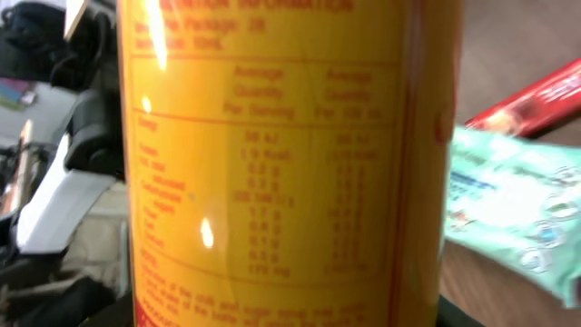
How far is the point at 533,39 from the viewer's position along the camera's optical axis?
0.20 meters

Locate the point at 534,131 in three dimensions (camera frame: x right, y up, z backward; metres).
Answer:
(0.155, 0.020, -0.183)

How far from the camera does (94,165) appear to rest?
11.07 inches

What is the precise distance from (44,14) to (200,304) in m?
2.46

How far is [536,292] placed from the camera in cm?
17.3

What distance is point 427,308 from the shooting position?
0.201 ft

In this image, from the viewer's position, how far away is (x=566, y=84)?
6.81 inches

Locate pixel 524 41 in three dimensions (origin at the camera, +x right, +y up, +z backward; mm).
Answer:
(162, 83, -200)

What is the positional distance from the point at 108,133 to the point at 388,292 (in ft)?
0.94

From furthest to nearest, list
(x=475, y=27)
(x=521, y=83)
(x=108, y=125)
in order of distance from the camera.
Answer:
(x=108, y=125) > (x=475, y=27) > (x=521, y=83)

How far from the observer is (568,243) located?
147mm

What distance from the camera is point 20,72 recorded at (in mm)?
1728

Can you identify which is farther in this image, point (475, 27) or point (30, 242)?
point (30, 242)

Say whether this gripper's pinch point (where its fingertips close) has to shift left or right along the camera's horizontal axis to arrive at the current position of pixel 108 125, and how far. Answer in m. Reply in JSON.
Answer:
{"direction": "left", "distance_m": 0.168}

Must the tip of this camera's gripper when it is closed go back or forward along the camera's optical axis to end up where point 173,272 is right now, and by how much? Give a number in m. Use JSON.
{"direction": "back", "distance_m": 0.034}

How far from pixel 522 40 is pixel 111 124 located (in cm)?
34.1

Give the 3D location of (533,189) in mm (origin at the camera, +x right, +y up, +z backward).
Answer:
(134, -14, -158)

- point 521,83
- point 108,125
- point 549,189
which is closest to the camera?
point 549,189

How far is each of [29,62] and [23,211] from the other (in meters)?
1.89

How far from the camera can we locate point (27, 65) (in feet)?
5.66

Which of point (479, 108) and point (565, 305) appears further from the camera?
point (479, 108)

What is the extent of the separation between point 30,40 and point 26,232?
1.90 m

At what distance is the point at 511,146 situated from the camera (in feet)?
0.55

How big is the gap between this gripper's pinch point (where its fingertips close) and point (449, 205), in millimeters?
131

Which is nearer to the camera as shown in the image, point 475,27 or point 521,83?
point 521,83

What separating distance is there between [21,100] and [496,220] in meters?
2.81

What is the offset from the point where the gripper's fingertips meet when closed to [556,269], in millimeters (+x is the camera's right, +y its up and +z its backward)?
(138, -20, -55)
